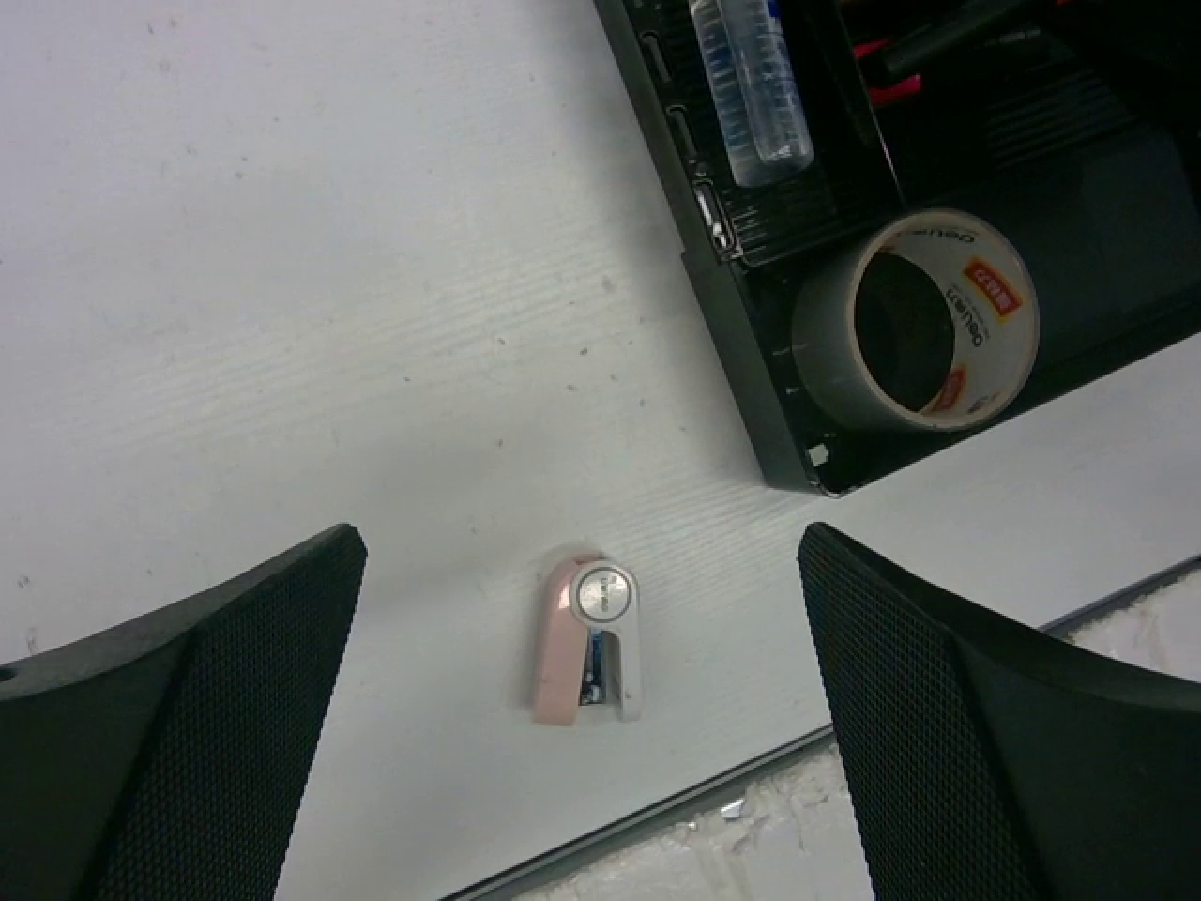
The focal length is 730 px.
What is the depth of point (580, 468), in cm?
29.6
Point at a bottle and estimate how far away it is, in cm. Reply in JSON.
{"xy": [760, 113], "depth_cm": 28.0}
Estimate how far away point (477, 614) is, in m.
0.29
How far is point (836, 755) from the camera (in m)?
0.32
